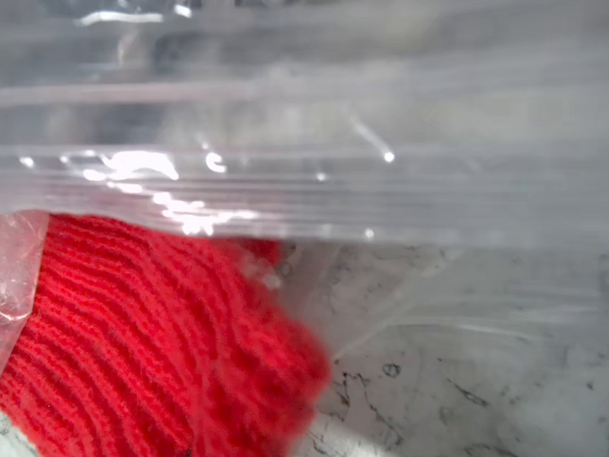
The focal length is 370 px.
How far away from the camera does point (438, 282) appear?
128mm

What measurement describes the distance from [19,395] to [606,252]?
0.191 m

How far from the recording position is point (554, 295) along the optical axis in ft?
0.389

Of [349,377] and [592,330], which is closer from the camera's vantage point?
[592,330]

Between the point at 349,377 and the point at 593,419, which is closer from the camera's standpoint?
the point at 593,419

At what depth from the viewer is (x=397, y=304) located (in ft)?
0.433

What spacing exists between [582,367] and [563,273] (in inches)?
0.93

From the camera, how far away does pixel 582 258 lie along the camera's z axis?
117mm

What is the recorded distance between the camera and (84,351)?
4.46 inches

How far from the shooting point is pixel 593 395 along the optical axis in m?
0.114

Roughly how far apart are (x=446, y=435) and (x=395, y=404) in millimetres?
16

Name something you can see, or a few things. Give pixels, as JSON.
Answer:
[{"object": "vacuum bag", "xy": [231, 137]}]

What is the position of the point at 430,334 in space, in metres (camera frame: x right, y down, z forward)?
(0.038, 0.032, 0.128)

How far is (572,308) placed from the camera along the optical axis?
11.7 cm

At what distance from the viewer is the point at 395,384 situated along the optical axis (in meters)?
0.131

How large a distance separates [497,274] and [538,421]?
0.039 meters

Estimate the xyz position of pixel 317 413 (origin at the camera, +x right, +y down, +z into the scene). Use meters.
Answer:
(0.003, 0.063, 0.138)
